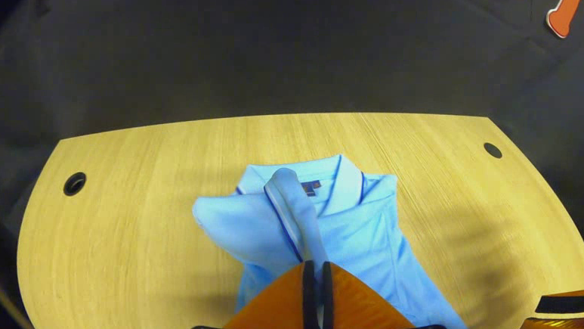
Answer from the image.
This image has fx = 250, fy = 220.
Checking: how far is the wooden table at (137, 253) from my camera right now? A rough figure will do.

around 24 cm

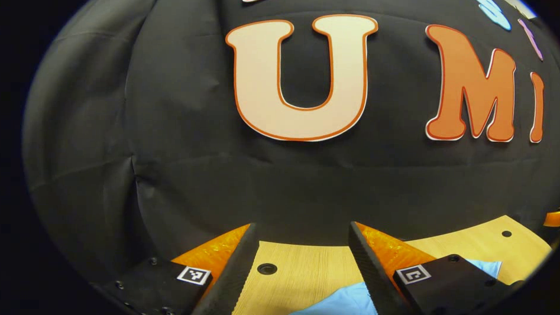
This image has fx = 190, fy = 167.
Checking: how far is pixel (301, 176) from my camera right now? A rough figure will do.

around 42 cm

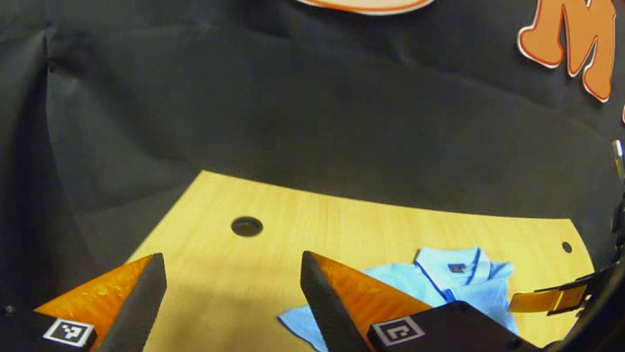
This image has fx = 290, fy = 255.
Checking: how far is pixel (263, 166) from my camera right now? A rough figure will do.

around 51 cm

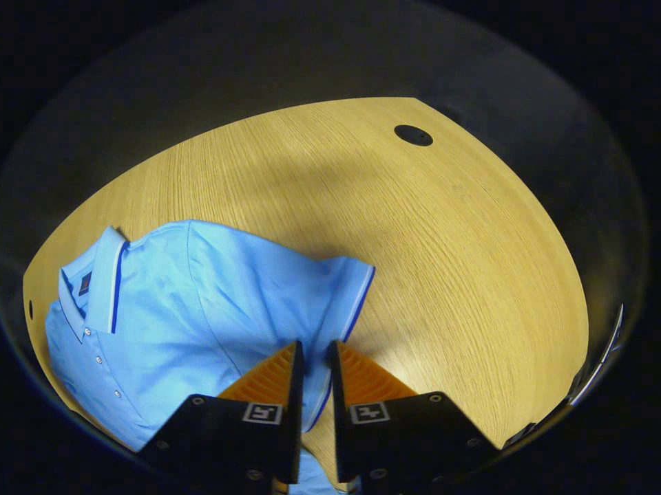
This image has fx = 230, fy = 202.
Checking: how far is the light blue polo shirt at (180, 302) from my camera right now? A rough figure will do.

around 14 cm

